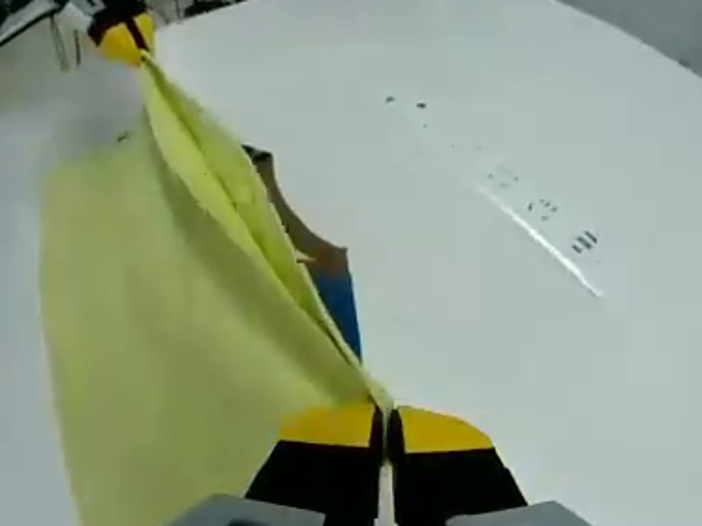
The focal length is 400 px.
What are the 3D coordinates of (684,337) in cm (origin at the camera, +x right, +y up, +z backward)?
(22.7, -6.0, -20.1)

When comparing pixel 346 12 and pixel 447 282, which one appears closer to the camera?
pixel 447 282

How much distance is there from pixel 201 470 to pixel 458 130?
1.070 feet

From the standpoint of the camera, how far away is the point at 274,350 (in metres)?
0.204

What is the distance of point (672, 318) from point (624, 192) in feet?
0.417

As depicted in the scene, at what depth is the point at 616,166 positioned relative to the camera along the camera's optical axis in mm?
303

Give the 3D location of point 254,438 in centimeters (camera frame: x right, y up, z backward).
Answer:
(-4.8, -8.7, -18.0)

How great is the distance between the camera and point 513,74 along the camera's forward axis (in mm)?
404

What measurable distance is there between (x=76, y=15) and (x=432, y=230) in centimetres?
34.6

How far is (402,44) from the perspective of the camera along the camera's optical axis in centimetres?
45.0

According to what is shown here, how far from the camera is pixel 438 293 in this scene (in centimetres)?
23.7

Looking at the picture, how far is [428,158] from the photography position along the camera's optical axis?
311mm

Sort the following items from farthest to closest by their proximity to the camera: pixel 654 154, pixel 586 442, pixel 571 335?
pixel 654 154
pixel 571 335
pixel 586 442

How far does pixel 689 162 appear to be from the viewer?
309 mm

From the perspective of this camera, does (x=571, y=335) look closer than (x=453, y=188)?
Yes

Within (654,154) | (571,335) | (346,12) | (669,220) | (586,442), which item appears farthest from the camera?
(346,12)

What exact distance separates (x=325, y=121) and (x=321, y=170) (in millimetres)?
69

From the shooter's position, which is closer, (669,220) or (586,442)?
(586,442)

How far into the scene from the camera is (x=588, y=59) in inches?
17.61

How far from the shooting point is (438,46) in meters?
0.449

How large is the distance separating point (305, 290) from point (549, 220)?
193 mm

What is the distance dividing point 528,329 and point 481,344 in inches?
1.25

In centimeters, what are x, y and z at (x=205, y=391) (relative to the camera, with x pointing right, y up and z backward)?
(-7.8, -7.0, -19.6)
